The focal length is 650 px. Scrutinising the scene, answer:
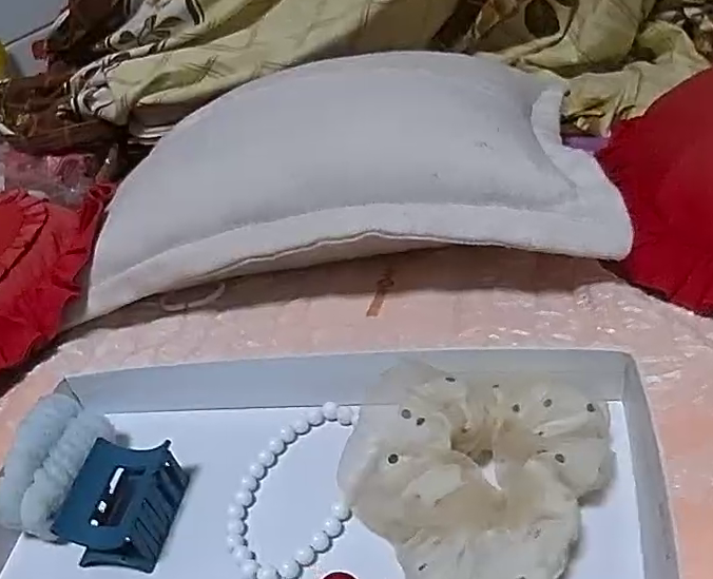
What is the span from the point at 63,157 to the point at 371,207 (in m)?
0.655

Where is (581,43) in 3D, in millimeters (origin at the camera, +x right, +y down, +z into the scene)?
(312, -362, 840)

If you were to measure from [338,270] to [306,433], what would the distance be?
16.5 cm

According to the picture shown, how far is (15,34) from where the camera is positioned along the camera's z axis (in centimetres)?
109.0

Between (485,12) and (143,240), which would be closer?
(143,240)

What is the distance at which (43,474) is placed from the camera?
0.994 feet

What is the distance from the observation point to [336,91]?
0.471 meters

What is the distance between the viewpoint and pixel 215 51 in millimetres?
853

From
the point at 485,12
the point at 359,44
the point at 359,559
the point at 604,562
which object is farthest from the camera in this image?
the point at 485,12

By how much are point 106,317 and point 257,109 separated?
19.7cm

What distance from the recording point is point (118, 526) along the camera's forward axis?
27.5 cm

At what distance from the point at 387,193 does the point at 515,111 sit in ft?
0.429

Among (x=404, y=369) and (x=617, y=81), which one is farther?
(x=617, y=81)

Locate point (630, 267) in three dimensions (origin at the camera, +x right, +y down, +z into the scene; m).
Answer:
(0.172, -0.020, 0.387)

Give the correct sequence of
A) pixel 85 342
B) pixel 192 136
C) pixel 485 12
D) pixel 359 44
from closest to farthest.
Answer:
1. pixel 85 342
2. pixel 192 136
3. pixel 359 44
4. pixel 485 12

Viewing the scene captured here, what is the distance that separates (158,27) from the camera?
3.021ft

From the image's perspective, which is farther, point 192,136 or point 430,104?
point 192,136

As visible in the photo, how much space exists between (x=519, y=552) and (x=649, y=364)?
0.152m

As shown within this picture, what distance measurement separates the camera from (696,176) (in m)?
0.392

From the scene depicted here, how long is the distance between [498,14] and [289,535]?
2.547 ft

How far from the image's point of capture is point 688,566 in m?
0.224

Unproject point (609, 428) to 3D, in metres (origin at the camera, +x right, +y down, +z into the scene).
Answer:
(0.125, 0.064, 0.298)

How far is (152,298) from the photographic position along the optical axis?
498 millimetres
